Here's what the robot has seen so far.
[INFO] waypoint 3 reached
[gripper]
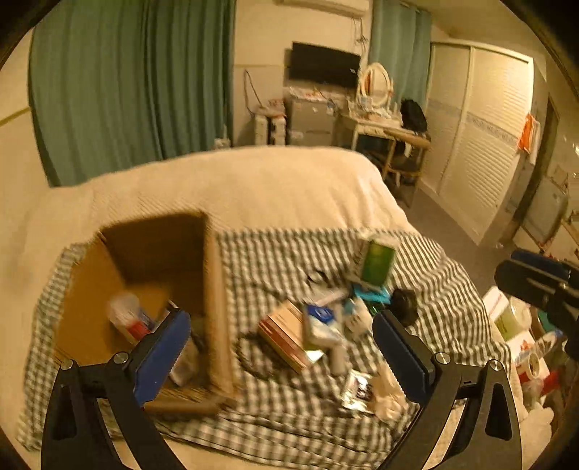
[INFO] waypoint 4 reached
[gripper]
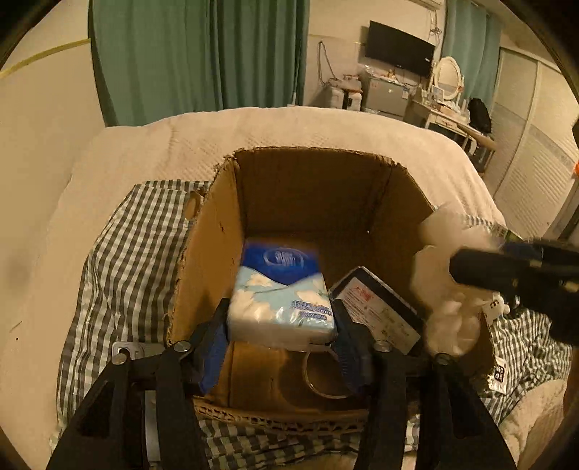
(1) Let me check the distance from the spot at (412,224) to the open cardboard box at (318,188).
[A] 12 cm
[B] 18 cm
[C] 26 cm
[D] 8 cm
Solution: A
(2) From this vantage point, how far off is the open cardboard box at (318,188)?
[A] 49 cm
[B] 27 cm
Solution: B
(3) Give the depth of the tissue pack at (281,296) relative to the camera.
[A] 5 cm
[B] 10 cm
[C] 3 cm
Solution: B
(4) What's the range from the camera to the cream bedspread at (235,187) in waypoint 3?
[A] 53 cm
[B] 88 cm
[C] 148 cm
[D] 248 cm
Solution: A
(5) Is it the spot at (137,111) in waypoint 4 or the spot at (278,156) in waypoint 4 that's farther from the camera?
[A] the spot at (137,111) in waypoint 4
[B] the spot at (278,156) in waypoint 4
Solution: A
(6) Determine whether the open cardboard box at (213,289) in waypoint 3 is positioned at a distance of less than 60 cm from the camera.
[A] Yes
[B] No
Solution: A
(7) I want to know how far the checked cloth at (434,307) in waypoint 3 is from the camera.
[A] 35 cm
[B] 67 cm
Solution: A
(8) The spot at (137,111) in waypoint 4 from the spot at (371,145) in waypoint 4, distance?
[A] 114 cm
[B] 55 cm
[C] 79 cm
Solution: A
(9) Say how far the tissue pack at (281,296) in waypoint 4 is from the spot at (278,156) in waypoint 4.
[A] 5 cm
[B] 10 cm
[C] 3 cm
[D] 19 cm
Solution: D
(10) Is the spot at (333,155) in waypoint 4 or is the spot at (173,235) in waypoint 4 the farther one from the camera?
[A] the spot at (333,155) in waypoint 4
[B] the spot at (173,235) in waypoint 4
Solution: B
